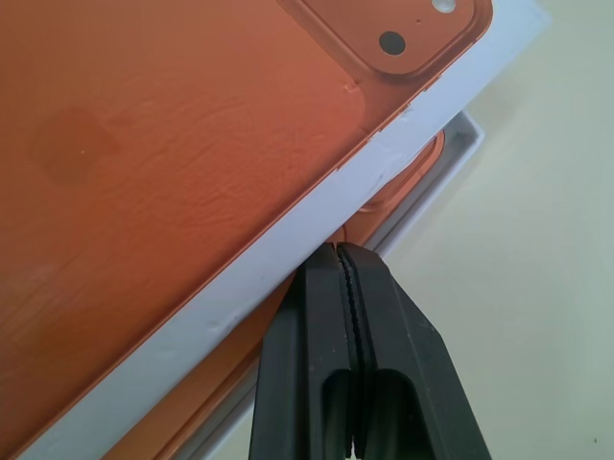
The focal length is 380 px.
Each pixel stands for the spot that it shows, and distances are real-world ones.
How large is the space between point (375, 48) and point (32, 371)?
0.104 metres

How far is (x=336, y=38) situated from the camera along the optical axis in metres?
0.096

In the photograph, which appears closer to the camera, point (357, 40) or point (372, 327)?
point (372, 327)

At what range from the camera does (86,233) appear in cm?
7.7

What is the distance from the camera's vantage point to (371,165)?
0.082 meters

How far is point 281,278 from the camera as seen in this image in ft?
0.246

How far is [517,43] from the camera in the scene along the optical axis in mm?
95

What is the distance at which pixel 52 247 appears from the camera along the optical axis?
7.5 cm

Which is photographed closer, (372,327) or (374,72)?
(372,327)

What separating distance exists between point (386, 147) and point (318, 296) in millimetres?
37

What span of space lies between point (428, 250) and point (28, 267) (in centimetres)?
10.9

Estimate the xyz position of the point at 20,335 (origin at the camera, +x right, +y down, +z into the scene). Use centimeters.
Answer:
(-5.4, 2.0, 7.2)

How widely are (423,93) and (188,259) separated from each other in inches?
2.53

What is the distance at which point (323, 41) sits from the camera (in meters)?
0.095

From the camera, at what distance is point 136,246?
78mm

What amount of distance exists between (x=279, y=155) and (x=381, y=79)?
3.3 cm

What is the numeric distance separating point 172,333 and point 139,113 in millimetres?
49

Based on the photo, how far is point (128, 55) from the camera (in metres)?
0.085

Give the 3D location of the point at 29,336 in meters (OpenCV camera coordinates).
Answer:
(-0.052, 0.021, 0.072)

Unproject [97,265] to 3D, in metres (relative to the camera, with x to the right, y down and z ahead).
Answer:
(-0.041, 0.007, 0.076)

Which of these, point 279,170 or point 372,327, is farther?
point 279,170
